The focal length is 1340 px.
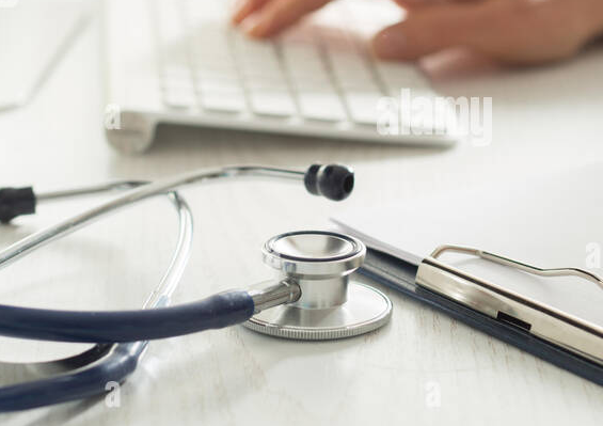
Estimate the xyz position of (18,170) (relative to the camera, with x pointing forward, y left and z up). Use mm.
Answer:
(658, 135, 21)

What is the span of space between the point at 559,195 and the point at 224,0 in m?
0.38

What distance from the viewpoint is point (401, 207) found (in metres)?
0.57

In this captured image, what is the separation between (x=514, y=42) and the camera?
2.63ft

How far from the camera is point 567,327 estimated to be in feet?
1.49

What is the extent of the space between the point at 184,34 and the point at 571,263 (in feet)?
1.22

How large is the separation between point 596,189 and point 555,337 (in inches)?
5.7

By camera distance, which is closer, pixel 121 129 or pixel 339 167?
pixel 339 167

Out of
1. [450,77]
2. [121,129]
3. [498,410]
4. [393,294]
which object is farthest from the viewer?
[450,77]

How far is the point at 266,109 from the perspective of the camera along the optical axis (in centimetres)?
69

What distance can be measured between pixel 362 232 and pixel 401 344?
85 mm

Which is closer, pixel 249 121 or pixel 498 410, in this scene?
pixel 498 410

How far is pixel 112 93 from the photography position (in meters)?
0.70

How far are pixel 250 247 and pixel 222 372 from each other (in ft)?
0.37

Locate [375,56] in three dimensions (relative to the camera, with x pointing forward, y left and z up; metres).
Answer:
(0.80, -0.04, 0.09)

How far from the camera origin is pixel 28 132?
28.0 inches

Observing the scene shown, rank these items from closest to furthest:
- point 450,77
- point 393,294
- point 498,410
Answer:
point 498,410, point 393,294, point 450,77

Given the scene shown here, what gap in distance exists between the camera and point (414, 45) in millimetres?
797

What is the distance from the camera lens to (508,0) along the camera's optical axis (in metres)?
0.81

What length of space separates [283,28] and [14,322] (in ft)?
1.41

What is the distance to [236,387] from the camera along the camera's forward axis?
44 centimetres

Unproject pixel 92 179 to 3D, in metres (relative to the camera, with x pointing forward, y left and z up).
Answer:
(0.65, 0.10, 0.02)

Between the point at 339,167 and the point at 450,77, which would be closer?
the point at 339,167
